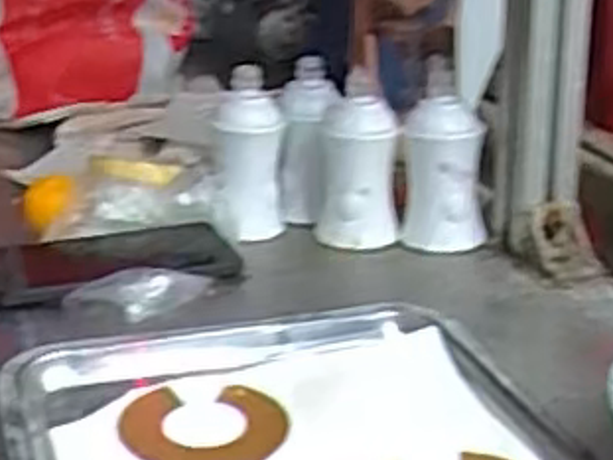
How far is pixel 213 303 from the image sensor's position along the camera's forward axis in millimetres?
723

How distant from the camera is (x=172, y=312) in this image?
70.7cm

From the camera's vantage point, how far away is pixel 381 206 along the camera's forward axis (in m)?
0.80

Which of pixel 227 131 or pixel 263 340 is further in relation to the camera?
pixel 227 131

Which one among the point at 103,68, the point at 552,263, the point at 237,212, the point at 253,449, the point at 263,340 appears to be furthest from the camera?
the point at 103,68

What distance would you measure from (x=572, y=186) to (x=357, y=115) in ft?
0.51

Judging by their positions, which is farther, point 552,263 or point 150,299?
point 552,263

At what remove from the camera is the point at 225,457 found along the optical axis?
54.6 cm

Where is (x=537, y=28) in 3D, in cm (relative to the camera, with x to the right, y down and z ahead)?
(15.5, -13.5, 77.1)

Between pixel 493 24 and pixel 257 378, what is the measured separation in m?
0.40

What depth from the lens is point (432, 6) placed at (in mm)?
879

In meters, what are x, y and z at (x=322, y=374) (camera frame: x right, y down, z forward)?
(0.009, 0.079, 0.627)

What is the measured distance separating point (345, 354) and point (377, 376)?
0.03m

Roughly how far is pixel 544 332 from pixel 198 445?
26.9 cm

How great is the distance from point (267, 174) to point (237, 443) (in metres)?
0.33

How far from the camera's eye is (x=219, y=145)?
82.8 centimetres

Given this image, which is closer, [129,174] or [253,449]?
[253,449]

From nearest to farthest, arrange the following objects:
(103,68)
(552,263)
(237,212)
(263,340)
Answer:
(263,340) → (552,263) → (237,212) → (103,68)

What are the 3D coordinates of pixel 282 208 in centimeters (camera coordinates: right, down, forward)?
(-1.8, -1.6, 85.9)

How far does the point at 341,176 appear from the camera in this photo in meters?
0.82

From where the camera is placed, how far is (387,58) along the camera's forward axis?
3.047 ft

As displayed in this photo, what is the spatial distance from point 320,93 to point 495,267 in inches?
7.28

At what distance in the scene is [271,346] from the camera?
2.101ft
